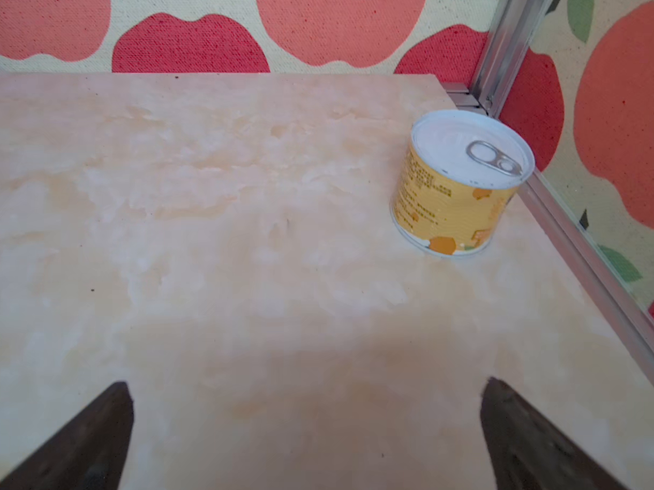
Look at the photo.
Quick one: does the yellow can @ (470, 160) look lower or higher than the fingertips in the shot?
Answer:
Higher
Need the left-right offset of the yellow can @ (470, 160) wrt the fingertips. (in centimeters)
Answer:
Right by 10.2 cm
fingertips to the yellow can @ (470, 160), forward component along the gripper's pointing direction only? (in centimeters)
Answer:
14.9 cm
